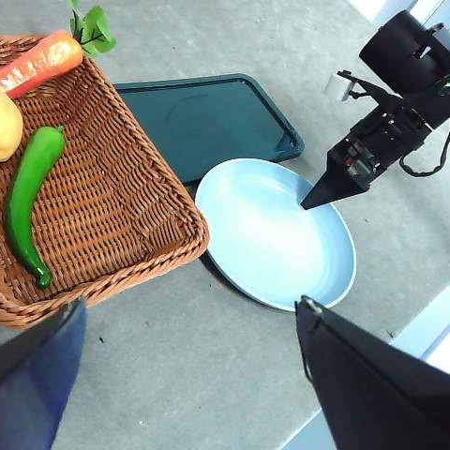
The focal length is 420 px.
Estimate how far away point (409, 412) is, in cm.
7.6
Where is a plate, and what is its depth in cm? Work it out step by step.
Position in the image: (270, 235)
Edge pixels: (209, 171), (339, 301)
Apparent span = sqrt((339 - 209)**2 + (301 - 171)**2) = 184 px
Actual span ~ 19.6 cm
Depth = focal length * actual span / apparent span = 420 * 19.6 / 184 = 44.7 cm
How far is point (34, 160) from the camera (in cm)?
38.4
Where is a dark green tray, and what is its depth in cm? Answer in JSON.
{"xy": [204, 116], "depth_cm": 56.7}
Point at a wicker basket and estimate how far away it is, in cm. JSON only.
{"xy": [158, 201], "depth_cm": 40.6}
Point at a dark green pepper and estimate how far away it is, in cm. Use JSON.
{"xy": [27, 201], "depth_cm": 36.6}
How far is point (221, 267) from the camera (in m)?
0.425
